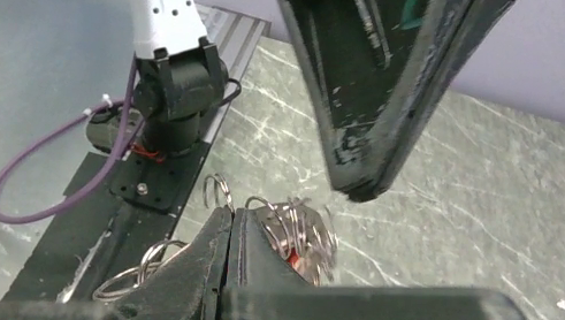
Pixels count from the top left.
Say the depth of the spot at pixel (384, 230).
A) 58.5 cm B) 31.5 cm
A) 58.5 cm
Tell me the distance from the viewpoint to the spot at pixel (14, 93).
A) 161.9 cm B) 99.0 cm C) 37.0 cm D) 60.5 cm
D) 60.5 cm
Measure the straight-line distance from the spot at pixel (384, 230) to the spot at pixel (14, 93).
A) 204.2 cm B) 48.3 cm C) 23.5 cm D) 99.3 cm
B) 48.3 cm
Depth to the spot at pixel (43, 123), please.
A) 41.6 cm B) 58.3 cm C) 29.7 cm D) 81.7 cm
B) 58.3 cm
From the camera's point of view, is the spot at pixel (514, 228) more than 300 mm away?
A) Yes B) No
A) Yes
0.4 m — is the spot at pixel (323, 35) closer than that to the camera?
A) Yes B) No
A) Yes
